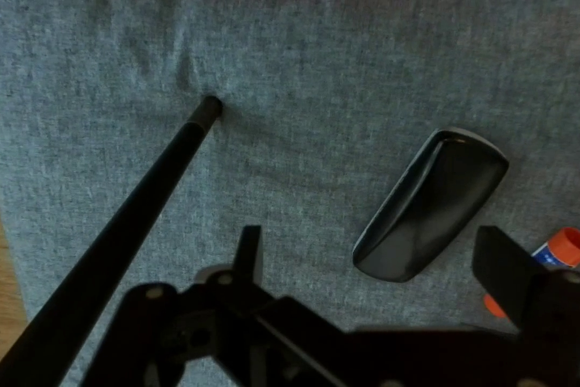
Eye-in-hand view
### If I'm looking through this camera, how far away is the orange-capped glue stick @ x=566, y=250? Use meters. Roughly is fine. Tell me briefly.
The z-distance from the camera to the orange-capped glue stick @ x=566, y=250 is 0.30m.

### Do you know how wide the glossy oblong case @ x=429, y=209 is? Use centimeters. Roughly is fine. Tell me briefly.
From the image, the width of the glossy oblong case @ x=429, y=209 is estimated at 7cm.

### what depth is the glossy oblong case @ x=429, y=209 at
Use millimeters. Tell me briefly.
The camera is separated from the glossy oblong case @ x=429, y=209 by 309mm.

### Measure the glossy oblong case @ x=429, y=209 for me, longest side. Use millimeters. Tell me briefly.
The object referred to as the glossy oblong case @ x=429, y=209 is roughly 151mm long.

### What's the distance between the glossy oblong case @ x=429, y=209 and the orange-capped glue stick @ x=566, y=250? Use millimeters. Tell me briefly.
The estimated distance from the orange-capped glue stick @ x=566, y=250 to the glossy oblong case @ x=429, y=209 is 108mm.

